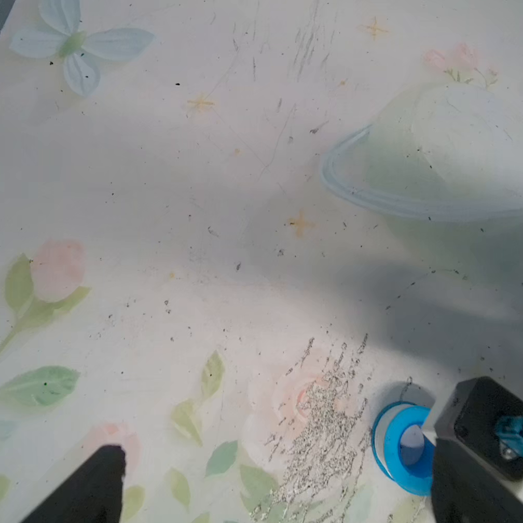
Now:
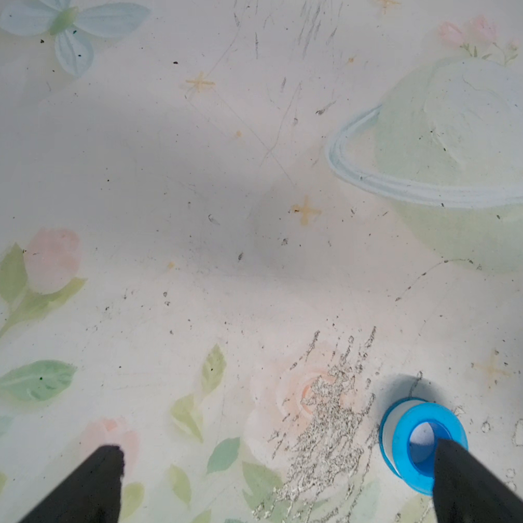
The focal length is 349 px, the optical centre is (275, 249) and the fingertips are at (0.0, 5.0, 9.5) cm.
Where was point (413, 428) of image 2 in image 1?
[403, 431]
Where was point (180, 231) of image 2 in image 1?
[181, 242]
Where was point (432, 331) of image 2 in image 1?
[421, 338]
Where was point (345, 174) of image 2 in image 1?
[337, 189]
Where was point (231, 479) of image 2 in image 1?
[229, 481]
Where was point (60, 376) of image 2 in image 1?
[64, 381]
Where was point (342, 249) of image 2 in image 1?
[335, 259]
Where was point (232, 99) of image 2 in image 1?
[231, 119]
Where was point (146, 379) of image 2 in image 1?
[147, 384]
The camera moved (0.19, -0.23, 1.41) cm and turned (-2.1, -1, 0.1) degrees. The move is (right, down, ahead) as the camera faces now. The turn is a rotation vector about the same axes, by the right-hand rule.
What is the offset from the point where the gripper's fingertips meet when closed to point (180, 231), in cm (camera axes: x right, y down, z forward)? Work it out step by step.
In image 1: (181, 242)
Lens distortion: small
With the camera's turn undone = (181, 242) rotated by (2.1, 1, -0.1) degrees = (187, 229)
Parallax in x = 187 - 180 = 7 px, too small to triangulate
Estimated depth: about 26.9 cm
Right of the camera = (x - centre x) * depth / focal length = (180 - 275) * 26.9 / 349 = -7.3 cm
Down from the camera = (y - centre y) * depth / focal length = (231 - 249) * 26.9 / 349 = -1.4 cm
From the fingertips = (right, down, depth) - fingertips = (-7.3, -1.4, 26.9) - (0.0, 5.0, 9.5) = (-7.3, -6.4, 17.4) cm
Between the fingers? no
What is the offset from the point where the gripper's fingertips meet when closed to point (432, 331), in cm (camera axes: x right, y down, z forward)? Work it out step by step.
In image 1: (421, 338)
Lens distortion: small
With the camera's turn undone = (421, 338) rotated by (2.1, 1, -0.1) degrees = (427, 325)
Parallax in y = 325 - 331 = -6 px, too small to triangulate
Estimated depth: about 27.3 cm
Right of the camera: about 12.3 cm
Down from the camera: about 6.0 cm
From the fingertips = (right, down, depth) - fingertips = (12.3, 6.0, 27.3) - (0.0, 5.0, 9.5) = (12.3, 1.0, 17.8) cm
Between the fingers? no
